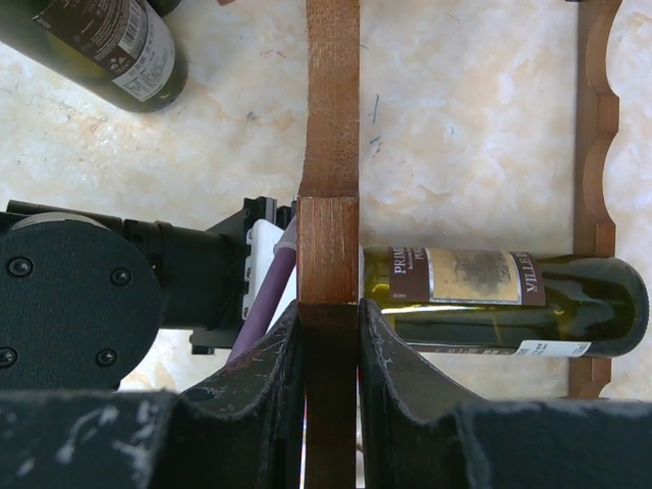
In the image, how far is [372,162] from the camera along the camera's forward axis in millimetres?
366

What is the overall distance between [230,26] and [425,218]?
8.86 inches

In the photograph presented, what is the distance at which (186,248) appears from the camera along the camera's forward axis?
0.759ft

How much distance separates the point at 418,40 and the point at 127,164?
261 mm

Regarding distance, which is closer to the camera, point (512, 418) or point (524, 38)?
point (512, 418)

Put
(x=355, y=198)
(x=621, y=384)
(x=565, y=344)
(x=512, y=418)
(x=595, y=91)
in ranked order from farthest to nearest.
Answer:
(x=621, y=384), (x=595, y=91), (x=565, y=344), (x=355, y=198), (x=512, y=418)

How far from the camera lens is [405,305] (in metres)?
0.28

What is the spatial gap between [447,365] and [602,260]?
14.7 centimetres

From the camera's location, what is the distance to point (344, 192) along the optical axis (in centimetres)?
11.9

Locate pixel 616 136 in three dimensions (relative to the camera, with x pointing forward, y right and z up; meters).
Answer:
(0.361, 0.247, 0.092)

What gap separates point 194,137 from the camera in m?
0.37

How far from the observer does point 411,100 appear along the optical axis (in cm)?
36.3

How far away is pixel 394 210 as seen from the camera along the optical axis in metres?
0.37

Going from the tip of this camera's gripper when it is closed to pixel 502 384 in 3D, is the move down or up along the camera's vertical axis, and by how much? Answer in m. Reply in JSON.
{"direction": "down", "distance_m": 0.099}

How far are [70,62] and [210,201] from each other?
0.467ft

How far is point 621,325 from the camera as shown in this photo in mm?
281

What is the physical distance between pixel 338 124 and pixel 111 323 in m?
0.10

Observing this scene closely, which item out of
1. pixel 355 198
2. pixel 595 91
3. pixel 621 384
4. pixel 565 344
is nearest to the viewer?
pixel 355 198

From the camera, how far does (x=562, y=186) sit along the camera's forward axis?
0.36 m

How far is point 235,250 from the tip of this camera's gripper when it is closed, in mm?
110

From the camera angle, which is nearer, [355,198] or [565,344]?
[355,198]

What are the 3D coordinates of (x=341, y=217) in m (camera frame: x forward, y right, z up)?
(0.116, 0.004, 0.007)

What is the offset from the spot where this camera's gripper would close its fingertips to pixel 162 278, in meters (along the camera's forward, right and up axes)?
(0.070, -0.083, 0.005)

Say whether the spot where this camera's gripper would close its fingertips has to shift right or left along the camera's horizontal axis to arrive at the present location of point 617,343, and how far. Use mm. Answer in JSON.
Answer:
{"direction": "right", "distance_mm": 194}

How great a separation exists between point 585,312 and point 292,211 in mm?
203

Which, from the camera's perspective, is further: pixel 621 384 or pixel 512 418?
pixel 621 384

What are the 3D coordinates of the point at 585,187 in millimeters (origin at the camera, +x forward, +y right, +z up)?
(350, 213, 46)
